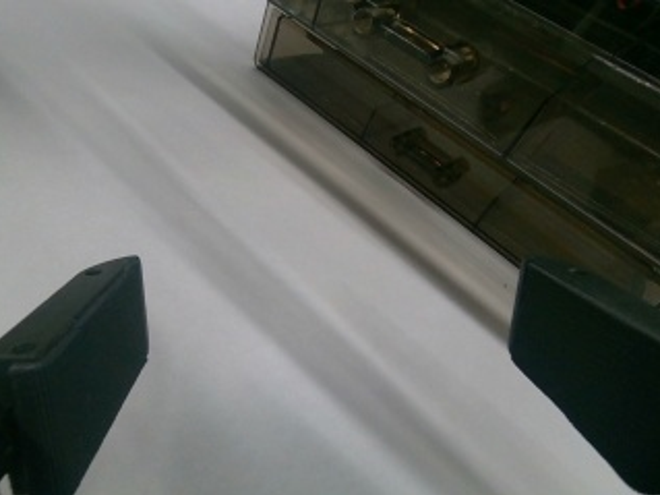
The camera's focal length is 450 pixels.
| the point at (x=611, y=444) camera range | 76 millimetres |
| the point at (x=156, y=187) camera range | 166 millimetres |
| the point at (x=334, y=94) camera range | 234 millimetres |
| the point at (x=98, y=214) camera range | 147 millimetres |
